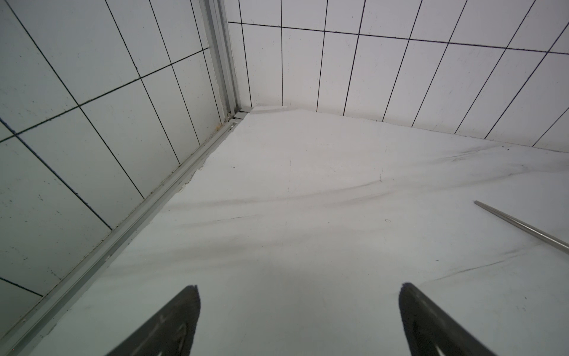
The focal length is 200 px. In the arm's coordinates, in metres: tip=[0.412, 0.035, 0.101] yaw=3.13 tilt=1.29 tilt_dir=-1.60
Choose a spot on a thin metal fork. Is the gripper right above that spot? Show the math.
Thin metal fork: pixel (520, 226)
Going straight down, the gripper lands at: (289, 334)
Gap right in the picture ≈ 0.257 m
Gap up in the picture ≈ 0.094 m
Picture right, in the arm's axes = (cos(yaw), sin(yaw)) = (cos(3.13), sin(3.13)) = (-1.000, 0.012)
Picture up, in the arm's axes = (-sin(yaw), cos(yaw)) = (-0.012, -1.000)
Move = gap right · picture right + gap up · picture up = 0.257 · (-1.000, 0.012) + 0.094 · (-0.012, -1.000) = (-0.258, -0.091) m
Goal = tip + move = (0.412, 0.035) + (-0.258, -0.091) = (0.154, -0.056) m
Distance to move = √((-0.258)² + (-0.091)²) = 0.274 m
Lined up (within 0.02 m)? 0.274 ≥ 0.02, so no
